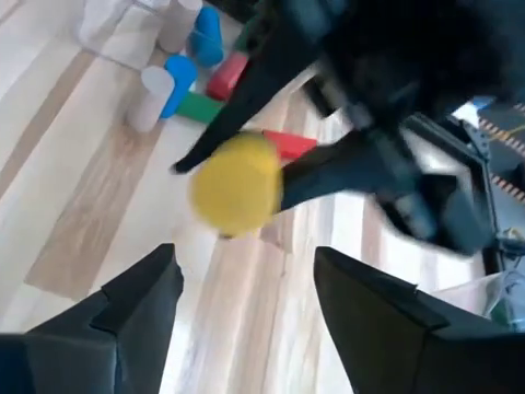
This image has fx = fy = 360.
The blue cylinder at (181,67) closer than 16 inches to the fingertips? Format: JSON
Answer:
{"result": true}
